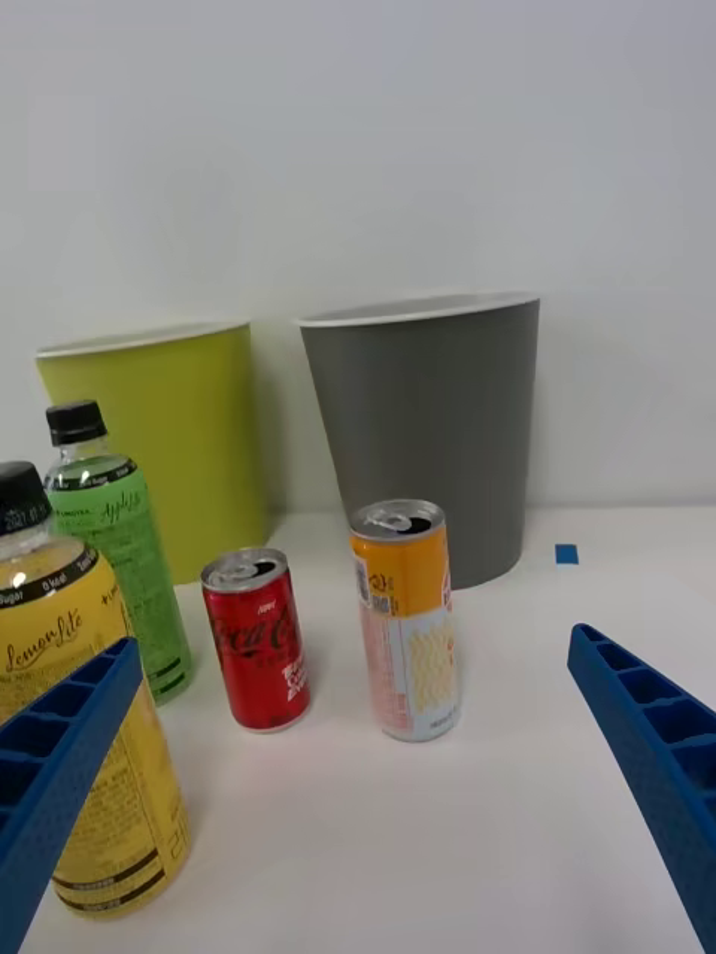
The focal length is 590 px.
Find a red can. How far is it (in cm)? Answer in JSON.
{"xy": [252, 611], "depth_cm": 32.6}
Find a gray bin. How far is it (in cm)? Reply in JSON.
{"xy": [451, 406], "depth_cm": 43.1}
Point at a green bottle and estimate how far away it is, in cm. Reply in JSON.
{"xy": [96, 495], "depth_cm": 34.7}
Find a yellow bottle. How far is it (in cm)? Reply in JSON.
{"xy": [133, 829], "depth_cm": 25.4}
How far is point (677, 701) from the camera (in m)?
0.111
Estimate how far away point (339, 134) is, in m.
0.544
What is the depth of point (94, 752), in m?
0.118
